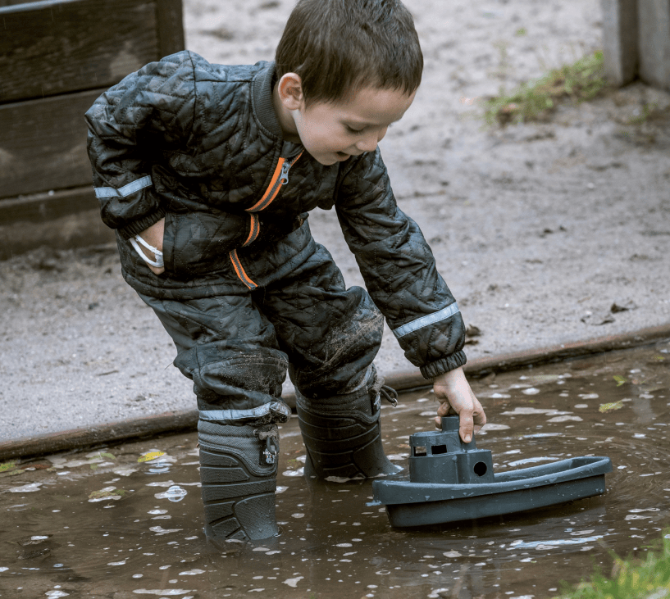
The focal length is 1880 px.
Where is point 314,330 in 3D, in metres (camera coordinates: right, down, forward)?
(-0.05, 0.08, 4.85)

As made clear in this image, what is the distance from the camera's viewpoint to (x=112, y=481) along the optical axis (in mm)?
5238

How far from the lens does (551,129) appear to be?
40.5 feet

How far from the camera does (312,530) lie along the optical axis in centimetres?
445

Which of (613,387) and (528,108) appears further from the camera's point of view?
(528,108)

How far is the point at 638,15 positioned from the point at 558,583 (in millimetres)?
9280

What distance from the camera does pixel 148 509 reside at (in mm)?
4840

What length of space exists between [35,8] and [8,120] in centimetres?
58

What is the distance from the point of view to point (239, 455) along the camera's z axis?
14.3 ft

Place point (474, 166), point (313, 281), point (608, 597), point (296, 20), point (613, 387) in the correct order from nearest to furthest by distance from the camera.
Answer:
point (608, 597)
point (296, 20)
point (313, 281)
point (613, 387)
point (474, 166)

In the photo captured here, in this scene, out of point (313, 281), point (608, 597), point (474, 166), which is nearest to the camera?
point (608, 597)

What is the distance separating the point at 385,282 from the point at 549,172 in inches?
270

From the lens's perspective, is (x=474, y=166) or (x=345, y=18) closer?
(x=345, y=18)

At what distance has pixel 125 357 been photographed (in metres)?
7.06

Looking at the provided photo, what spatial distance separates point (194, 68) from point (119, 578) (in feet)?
3.78

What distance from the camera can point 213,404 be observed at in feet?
14.3

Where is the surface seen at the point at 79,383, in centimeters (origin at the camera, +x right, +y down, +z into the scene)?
(-89, 29, 654)

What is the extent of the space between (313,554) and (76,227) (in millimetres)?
5686

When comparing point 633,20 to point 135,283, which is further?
point 633,20

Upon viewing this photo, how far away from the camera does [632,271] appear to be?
312 inches

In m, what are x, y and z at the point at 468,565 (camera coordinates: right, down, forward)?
(0.27, 0.55, 3.85)

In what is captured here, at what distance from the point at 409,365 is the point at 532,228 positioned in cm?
325

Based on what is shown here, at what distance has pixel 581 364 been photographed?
639cm
